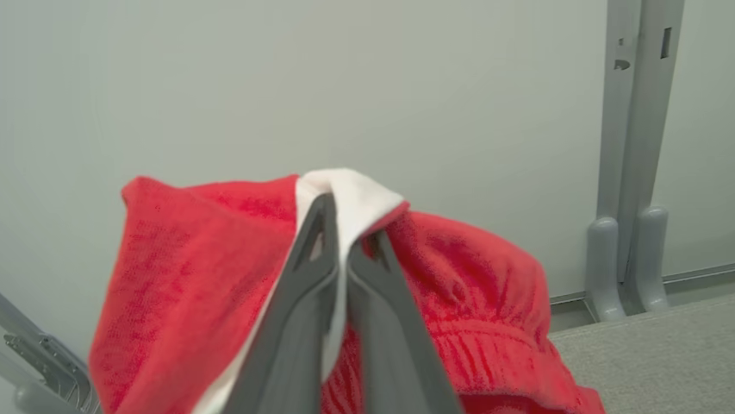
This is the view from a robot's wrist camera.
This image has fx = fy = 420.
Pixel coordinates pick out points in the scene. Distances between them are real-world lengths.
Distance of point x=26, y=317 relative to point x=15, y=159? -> 34.6 cm
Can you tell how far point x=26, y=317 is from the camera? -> 68.0 cm
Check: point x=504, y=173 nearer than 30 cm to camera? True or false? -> false
